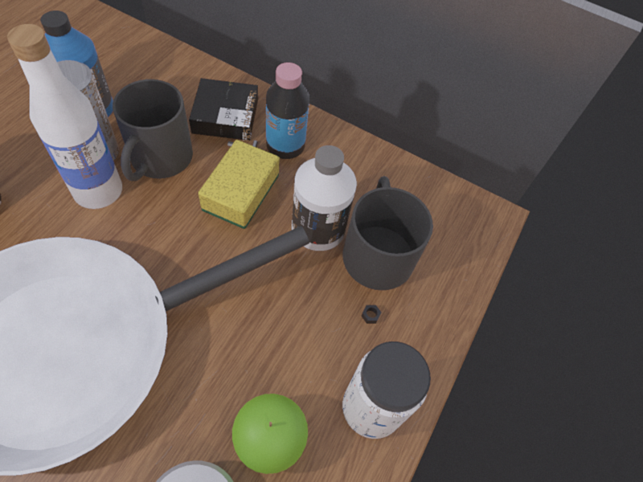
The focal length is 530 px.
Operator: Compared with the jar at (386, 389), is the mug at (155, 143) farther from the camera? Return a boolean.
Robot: true
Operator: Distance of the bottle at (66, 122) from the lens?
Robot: around 53cm
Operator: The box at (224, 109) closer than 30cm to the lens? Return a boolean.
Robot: false
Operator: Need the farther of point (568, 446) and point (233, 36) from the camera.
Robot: point (568, 446)
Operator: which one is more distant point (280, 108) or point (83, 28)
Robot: point (83, 28)
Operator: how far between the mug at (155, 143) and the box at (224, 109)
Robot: around 13cm
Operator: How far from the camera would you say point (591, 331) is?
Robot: around 139cm
